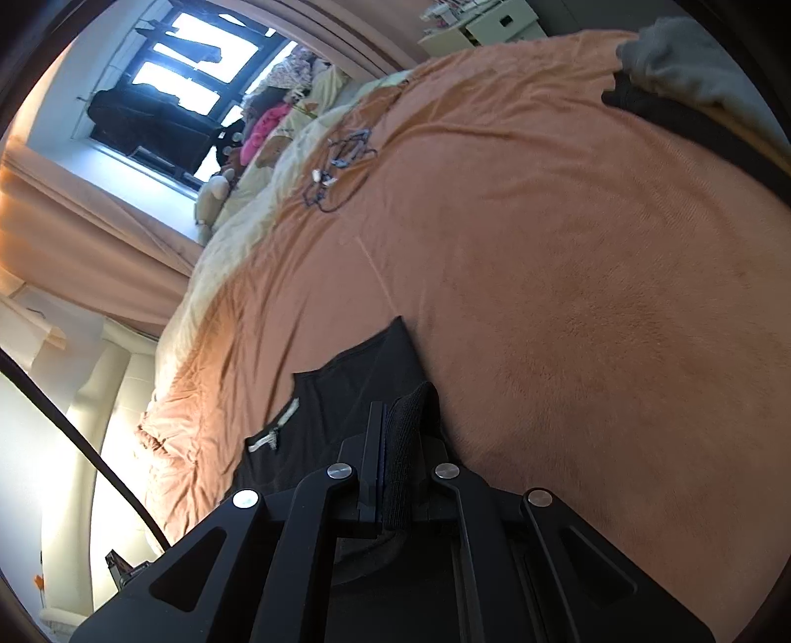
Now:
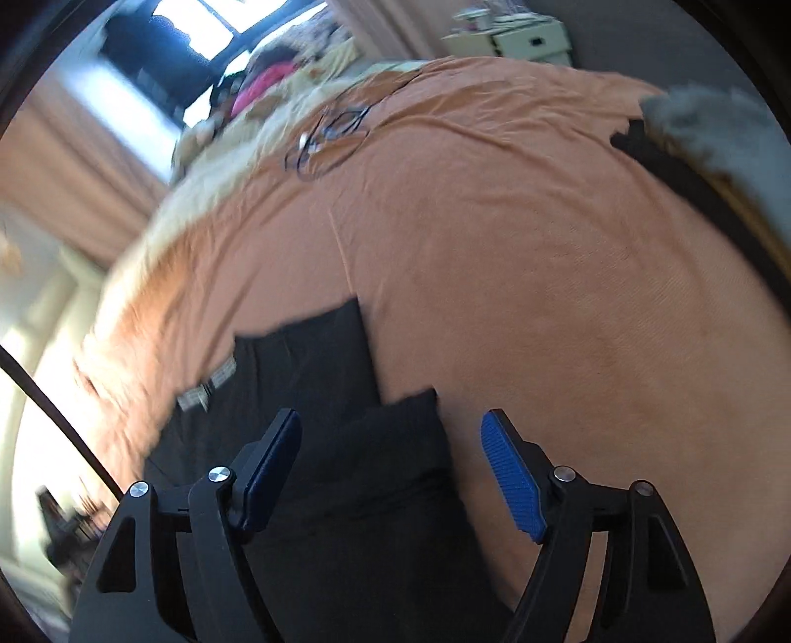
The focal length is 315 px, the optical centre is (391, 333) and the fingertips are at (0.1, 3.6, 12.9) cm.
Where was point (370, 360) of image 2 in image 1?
[424, 374]
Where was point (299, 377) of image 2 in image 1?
[360, 402]
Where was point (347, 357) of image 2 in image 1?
[399, 378]
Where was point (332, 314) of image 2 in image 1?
[381, 336]
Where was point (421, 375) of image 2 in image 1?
[474, 379]
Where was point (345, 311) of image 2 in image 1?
[393, 331]
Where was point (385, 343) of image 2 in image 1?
[435, 355]
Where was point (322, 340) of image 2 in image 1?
[376, 363]
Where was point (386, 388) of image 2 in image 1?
[444, 396]
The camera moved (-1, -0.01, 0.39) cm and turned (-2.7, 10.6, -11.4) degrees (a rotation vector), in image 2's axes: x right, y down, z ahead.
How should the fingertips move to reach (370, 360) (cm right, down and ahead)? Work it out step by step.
In image 1: (424, 374)
Lens distortion: small
Without the rotation = (424, 374) rotated by (2.7, -10.6, 11.4) degrees = (359, 359)
Parallax in x = 359 − 370 = -11 px
Pixels from centre = 359 − 391 = -32 px
Depth = (focal length × move right − pixels from centre × move ahead) ÷ parallax = (315 × (-1) − (-32) × 0.39) ÷ (-11) = (-315 − (-12.48)) ÷ (-11) = -302.52 ÷ (-11) = 27.5 cm
Right of the camera = (x − centre x) × depth ÷ focal length = (370 − 391) × 27.5 ÷ 315 = -1.8 cm
Down from the camera = (y − centre y) × depth ÷ focal length = (360 − 333) × 27.5 ÷ 315 = 2.4 cm
Offset = (right, down, depth) − fingertips = (-1.8, 2.4, 27.5) − (0.1, 3.6, 12.9) = (-1.9, -1.2, 14.6) cm
Between the fingers? no
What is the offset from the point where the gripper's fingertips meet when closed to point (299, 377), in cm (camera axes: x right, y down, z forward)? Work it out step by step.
In image 1: (360, 402)
Lens distortion: too large to triangulate
Depth ≈ 29.9 cm
Right of the camera ≈ -9.1 cm
Down from the camera ≈ 4.3 cm
Offset = (right, down, depth) − fingertips = (-9.1, 4.3, 29.9) − (0.1, 3.6, 12.9) = (-9.2, 0.7, 17.0) cm
Between the fingers? no
